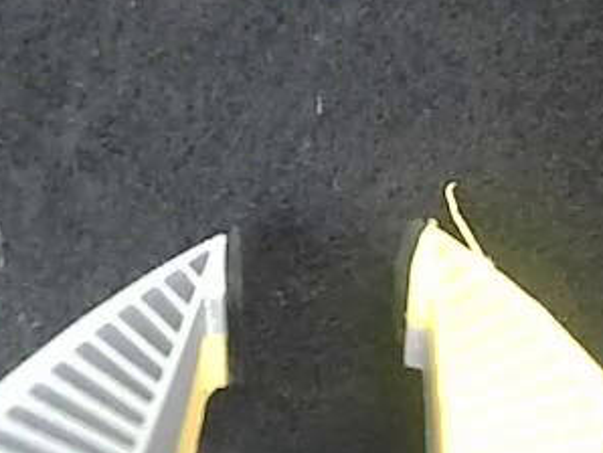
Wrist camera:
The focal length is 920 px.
### What's the camera's distance to pixel <17, 407>?
(1) 28 millimetres (2) 51 millimetres (3) 94 millimetres (4) 172 millimetres
3

### Pixel <146, 423> or pixel <349, 391>: which one is farther away from the camera?
(1) pixel <146, 423> (2) pixel <349, 391>
2

### Estimate how far from the lens pixel <272, 360> is.
(1) 62 millimetres (2) 91 millimetres (3) 132 millimetres
3

### Estimate how far from the lens pixel <294, 350> is.
(1) 133 millimetres (2) 519 millimetres (3) 262 millimetres (4) 1026 millimetres
1

